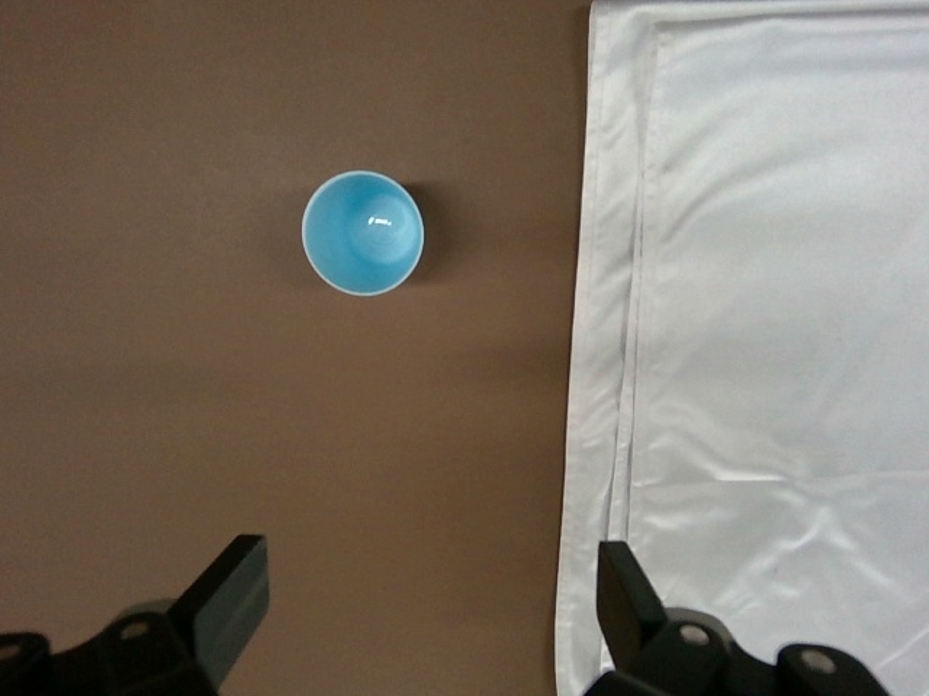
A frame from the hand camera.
### What's the lateral misalignment of the cloth at x=768, y=332 relative to the jaws? (in inches)
right 9.8 inches

### What left/right and up/down correction puts the blue cup at x=363, y=234 dead ahead of the jaws? (in inches)
left 2.8 inches; up 5.1 inches

### Measured only along the gripper's pointing direction, how far away from the fingertips is the blue cup at x=363, y=234? (in inches)
11.0 inches

### Where is the cloth at x=768, y=332 vertically relative to where my hand is pointing, in the wrist camera image? (in inches)
up 2.1 inches

### From the fingertips, how far forward (along the gripper axis) is the cloth at x=768, y=332? (in inches)
11.3 inches

